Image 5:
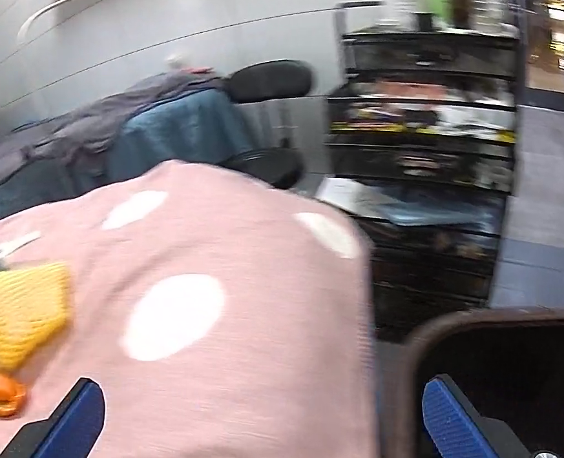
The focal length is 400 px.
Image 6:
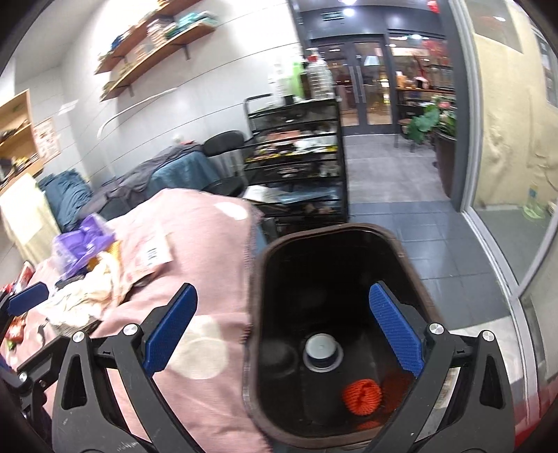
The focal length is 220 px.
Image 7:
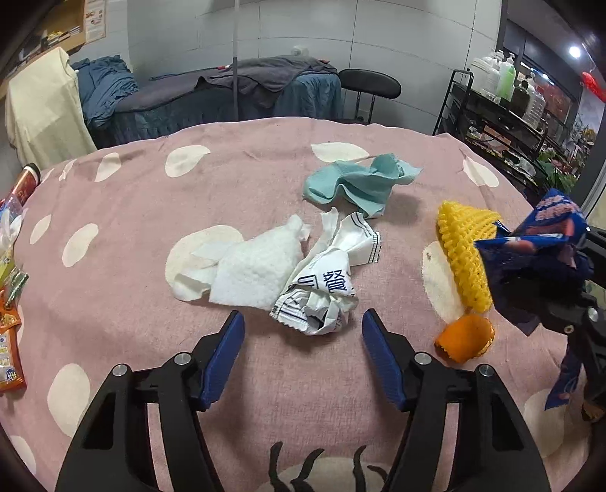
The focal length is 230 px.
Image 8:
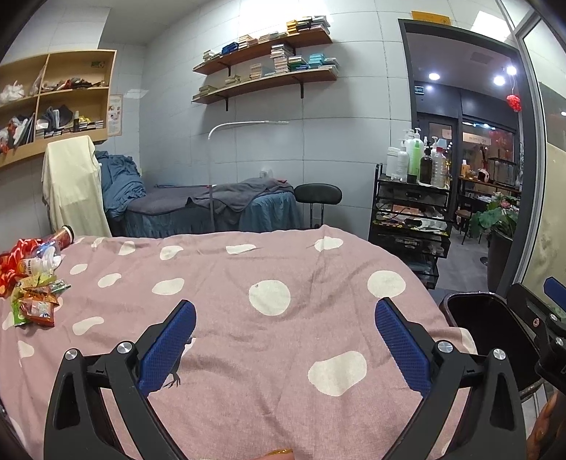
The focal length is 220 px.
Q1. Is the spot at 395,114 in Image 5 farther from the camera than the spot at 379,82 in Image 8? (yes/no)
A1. no

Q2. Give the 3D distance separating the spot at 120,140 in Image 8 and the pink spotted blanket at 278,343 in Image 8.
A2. 3086 mm

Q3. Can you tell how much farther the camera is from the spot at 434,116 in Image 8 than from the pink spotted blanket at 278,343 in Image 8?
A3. 2898 mm

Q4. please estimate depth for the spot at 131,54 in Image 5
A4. 1533 mm

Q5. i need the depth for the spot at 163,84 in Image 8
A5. 1926 mm

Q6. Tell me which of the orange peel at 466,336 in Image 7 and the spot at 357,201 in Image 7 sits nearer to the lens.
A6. the orange peel at 466,336 in Image 7

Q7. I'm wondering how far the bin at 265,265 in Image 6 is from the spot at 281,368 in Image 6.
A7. 169 mm

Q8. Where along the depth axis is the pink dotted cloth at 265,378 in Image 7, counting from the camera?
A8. 112 mm

